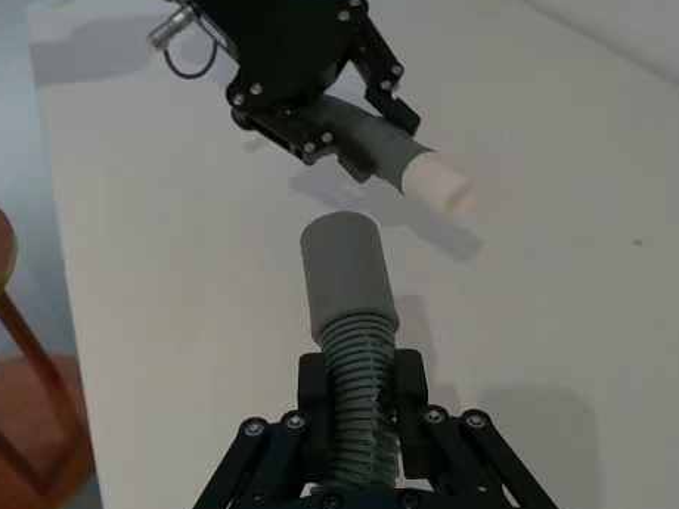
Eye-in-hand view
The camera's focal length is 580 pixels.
[INFO] the spot at (496, 146) distance from lens: 16.4 inches
[INFO] the spot at (439, 458) or the spot at (123, 111) in front: the spot at (439, 458)
[INFO] the spot at (666, 11) or the spot at (219, 154) farther away: the spot at (666, 11)
[INFO] the spot at (104, 366) z-depth: 12.1 inches
[INFO] real distance the spot at (104, 366) to the spot at (123, 111): 9.9 inches
